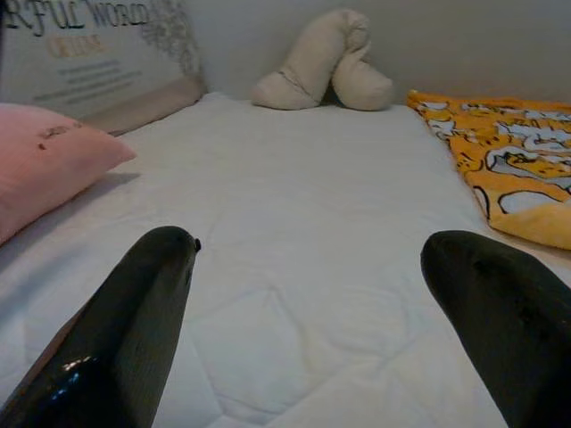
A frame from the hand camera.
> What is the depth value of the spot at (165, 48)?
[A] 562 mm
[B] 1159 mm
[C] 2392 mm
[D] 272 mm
[B] 1159 mm
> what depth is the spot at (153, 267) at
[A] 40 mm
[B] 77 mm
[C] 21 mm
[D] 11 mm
[B] 77 mm
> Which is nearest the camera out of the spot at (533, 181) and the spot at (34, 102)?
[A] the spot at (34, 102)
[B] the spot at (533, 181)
[B] the spot at (533, 181)
